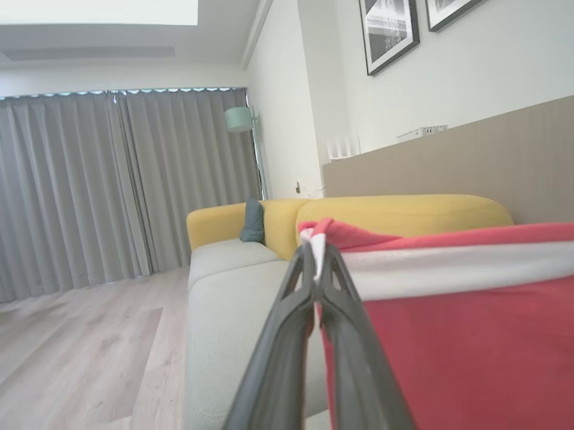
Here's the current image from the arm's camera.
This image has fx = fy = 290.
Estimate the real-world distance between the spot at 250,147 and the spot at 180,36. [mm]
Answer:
1358 mm
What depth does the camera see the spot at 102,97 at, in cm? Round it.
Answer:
338 cm
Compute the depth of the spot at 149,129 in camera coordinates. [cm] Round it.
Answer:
353 cm
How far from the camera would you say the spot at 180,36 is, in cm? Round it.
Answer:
306 cm
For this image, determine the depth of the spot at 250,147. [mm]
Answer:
3859 mm
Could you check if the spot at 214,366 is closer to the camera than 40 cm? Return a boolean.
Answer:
false
